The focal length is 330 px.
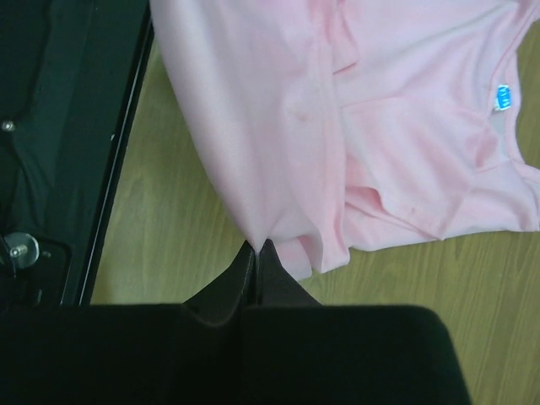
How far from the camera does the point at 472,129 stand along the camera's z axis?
30.1 cm

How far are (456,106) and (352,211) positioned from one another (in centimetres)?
13.6

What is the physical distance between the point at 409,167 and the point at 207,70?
0.218 meters

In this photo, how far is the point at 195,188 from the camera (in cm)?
28.1

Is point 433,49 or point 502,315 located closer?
point 433,49

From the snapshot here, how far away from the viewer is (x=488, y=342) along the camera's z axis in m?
0.334

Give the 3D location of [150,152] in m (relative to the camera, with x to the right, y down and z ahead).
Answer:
(-0.101, -0.043, 0.274)

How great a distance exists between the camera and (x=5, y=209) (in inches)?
10.20

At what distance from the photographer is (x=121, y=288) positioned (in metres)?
0.277

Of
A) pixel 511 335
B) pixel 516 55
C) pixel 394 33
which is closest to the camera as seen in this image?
pixel 394 33

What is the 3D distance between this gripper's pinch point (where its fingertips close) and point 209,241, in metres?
0.145

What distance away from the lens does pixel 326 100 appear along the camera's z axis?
0.267 meters

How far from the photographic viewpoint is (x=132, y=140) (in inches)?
10.68

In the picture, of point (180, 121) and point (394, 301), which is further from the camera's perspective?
point (394, 301)

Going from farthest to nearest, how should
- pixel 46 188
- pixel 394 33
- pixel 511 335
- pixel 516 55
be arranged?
pixel 511 335 → pixel 516 55 → pixel 394 33 → pixel 46 188

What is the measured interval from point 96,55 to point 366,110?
22.7cm

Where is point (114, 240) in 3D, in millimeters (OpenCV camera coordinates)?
(-131, 30, 274)

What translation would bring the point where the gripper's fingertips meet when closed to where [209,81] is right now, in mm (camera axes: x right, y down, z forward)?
(-20, -71, -11)

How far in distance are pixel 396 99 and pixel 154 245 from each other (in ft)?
0.798

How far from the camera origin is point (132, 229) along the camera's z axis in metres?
0.276

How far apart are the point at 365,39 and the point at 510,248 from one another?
0.822 ft

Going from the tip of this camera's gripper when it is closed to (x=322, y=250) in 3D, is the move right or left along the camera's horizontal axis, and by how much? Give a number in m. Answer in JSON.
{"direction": "right", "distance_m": 0.045}

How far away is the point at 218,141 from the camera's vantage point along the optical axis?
0.136 metres

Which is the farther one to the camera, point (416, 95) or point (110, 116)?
point (416, 95)

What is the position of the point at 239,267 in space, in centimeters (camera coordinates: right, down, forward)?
(-1.1, 2.1, 11.1)

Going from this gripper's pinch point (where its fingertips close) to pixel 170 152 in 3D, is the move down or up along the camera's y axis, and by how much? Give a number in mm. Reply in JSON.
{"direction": "up", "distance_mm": 63}

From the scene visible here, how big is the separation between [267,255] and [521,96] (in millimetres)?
341
